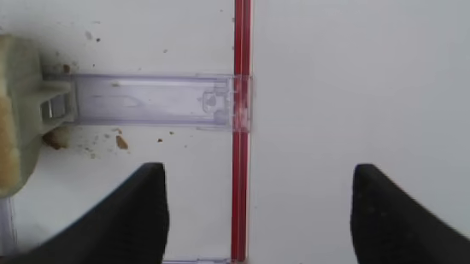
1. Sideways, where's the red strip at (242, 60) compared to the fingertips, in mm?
left: 11 mm
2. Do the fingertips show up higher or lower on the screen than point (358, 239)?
higher
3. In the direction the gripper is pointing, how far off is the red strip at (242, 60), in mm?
158 mm
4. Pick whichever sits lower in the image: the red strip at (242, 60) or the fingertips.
the fingertips
